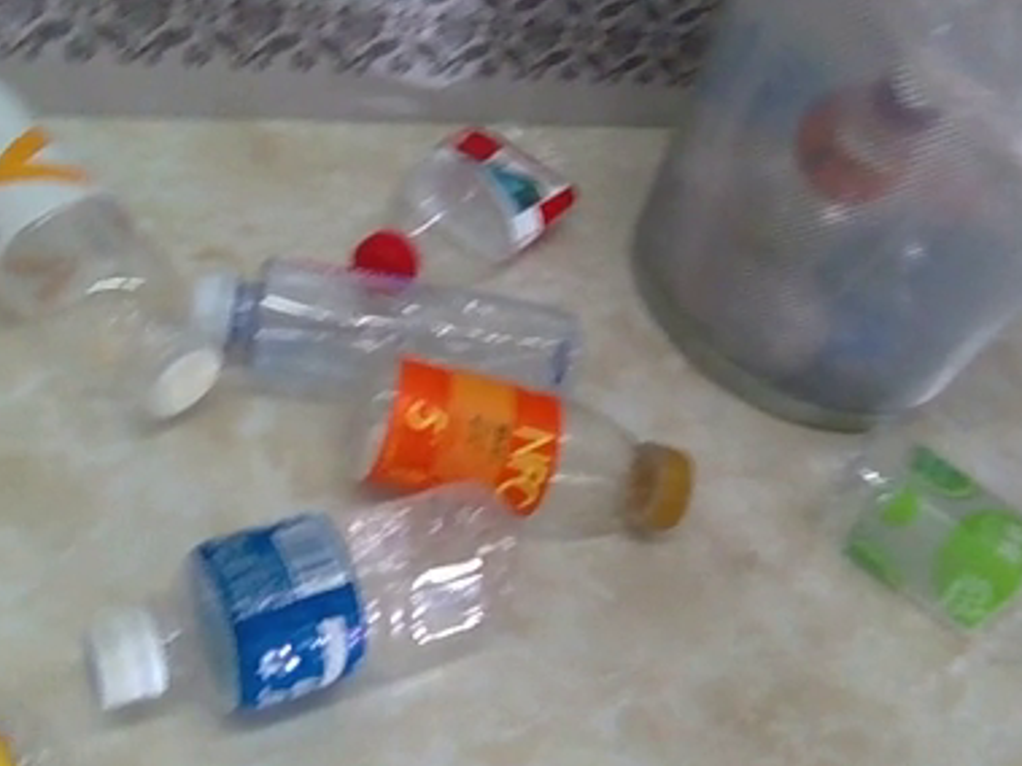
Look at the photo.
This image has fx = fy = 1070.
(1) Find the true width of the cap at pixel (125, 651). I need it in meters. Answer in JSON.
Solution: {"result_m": 0.024}
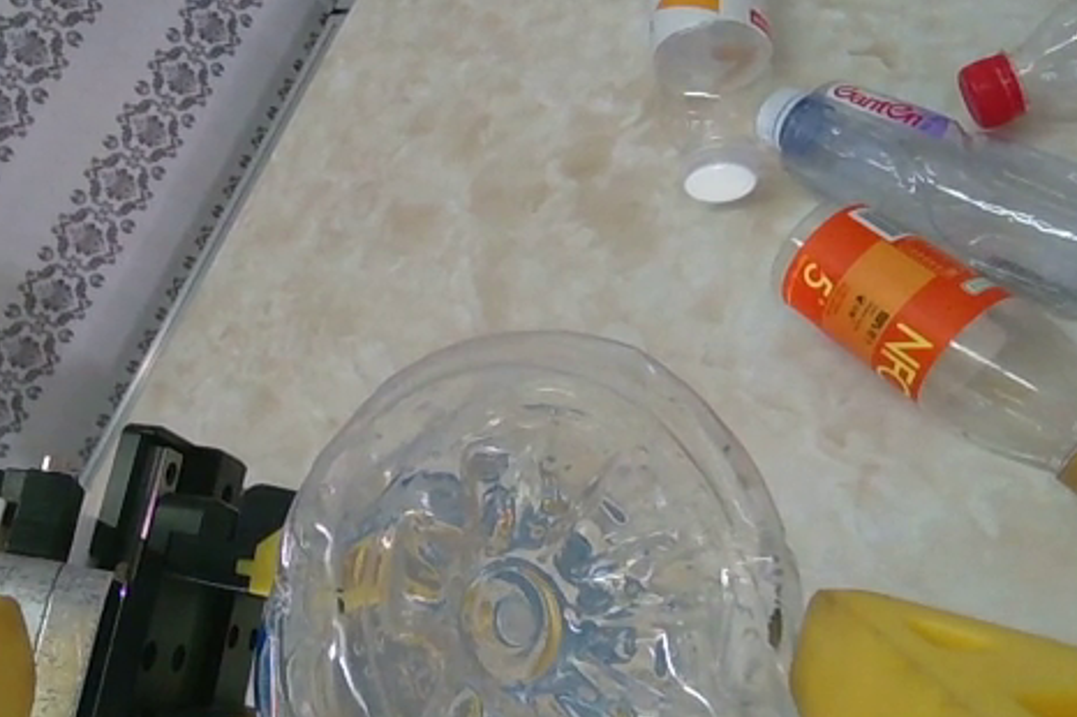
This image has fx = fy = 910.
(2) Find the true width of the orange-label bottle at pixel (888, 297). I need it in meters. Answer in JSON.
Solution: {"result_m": 0.073}
